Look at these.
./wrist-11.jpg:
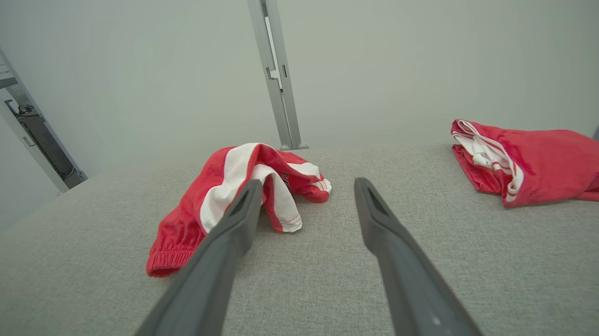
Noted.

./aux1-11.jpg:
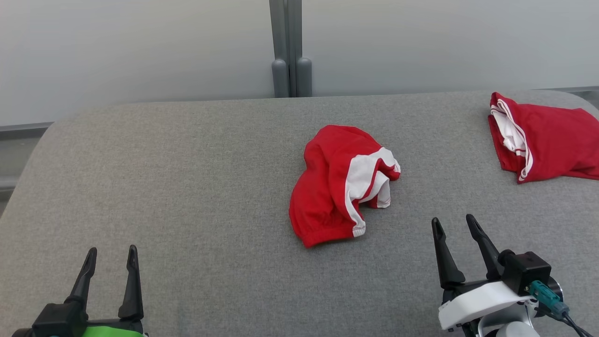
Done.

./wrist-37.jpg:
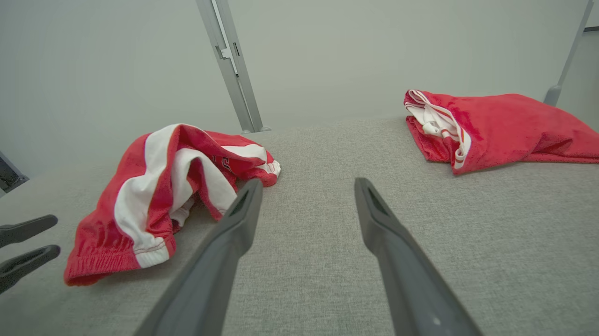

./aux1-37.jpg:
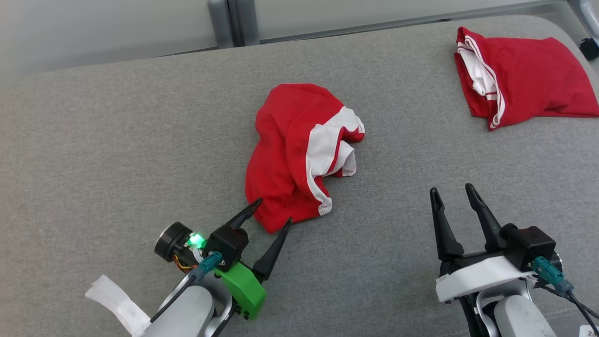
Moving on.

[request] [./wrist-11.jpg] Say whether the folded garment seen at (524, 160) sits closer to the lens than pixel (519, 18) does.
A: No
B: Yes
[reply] B
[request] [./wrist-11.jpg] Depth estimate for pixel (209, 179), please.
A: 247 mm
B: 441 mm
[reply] A
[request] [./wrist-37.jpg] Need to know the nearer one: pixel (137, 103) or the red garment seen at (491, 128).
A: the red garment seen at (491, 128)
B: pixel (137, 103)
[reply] A
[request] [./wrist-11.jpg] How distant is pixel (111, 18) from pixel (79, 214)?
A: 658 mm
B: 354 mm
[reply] A
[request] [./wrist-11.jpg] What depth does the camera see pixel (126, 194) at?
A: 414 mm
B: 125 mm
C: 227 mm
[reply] A
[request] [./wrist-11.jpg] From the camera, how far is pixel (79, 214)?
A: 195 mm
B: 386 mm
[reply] B
